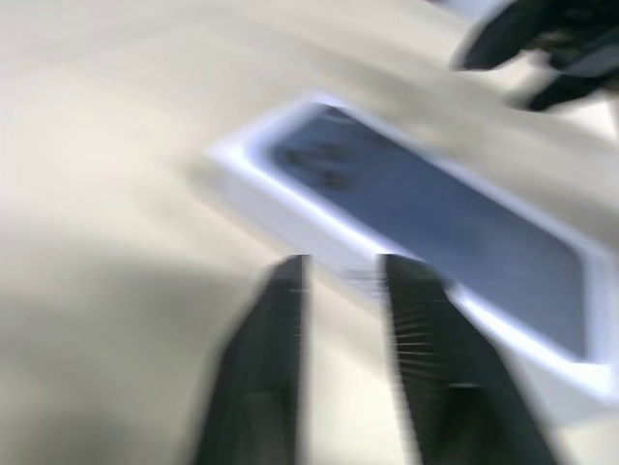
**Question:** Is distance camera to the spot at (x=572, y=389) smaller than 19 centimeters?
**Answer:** Yes.

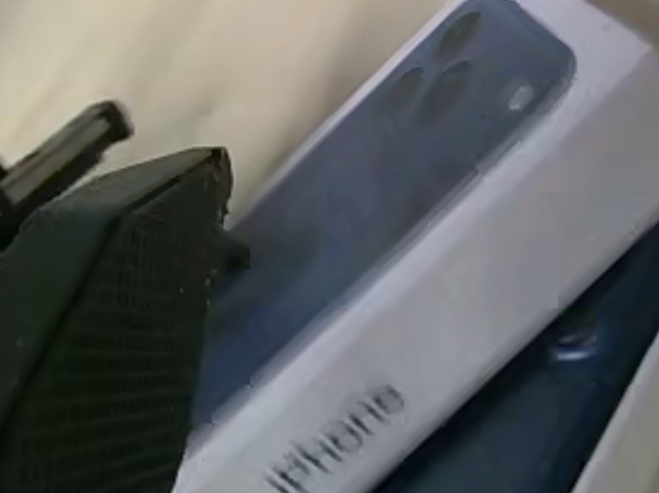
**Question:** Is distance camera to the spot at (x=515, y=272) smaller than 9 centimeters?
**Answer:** No.

